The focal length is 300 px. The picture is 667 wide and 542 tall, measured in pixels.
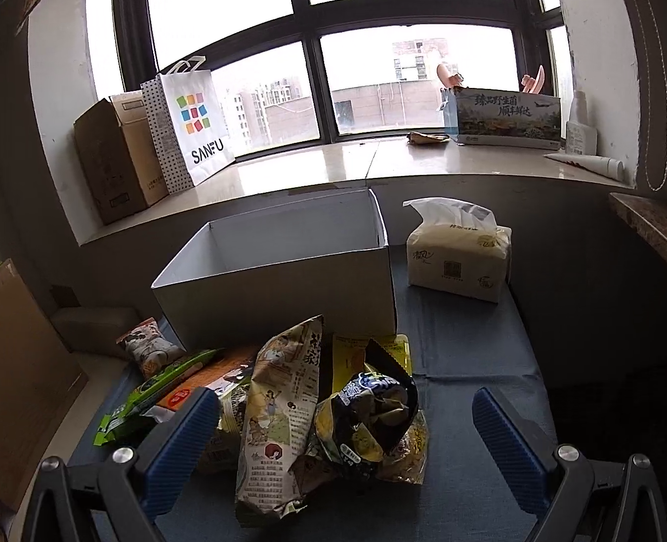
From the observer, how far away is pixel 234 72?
0.924 metres

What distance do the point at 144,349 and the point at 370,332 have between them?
307 mm

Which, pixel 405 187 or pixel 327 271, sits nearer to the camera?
pixel 327 271

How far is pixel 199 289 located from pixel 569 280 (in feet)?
2.173

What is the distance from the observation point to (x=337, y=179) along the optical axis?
20.75 inches

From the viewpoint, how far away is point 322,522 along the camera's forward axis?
0.183 m

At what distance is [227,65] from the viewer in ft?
2.967

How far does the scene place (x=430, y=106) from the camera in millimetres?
894

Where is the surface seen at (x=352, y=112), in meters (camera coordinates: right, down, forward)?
(0.060, -0.557, 0.961)

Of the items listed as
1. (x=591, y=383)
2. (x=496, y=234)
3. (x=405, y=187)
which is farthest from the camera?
(x=591, y=383)

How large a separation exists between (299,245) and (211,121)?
0.762m

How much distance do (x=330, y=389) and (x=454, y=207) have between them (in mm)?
255

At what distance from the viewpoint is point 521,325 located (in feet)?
1.068

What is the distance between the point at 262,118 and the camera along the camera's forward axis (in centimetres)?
102.4

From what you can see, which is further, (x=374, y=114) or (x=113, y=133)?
(x=374, y=114)

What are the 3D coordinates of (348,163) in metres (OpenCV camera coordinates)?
(0.031, -0.235, 0.634)

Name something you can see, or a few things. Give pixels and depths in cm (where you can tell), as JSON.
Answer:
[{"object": "tissue pack", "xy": [458, 262], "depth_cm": 36.8}, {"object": "black-and-yellow bag", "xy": [374, 405], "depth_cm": 19.6}, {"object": "brown cardboard sheet", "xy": [8, 366]}, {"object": "empty white box", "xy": [280, 277], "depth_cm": 31.8}, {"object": "tall beige illustrated bag", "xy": [277, 410], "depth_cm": 21.2}]

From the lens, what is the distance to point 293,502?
16.0cm
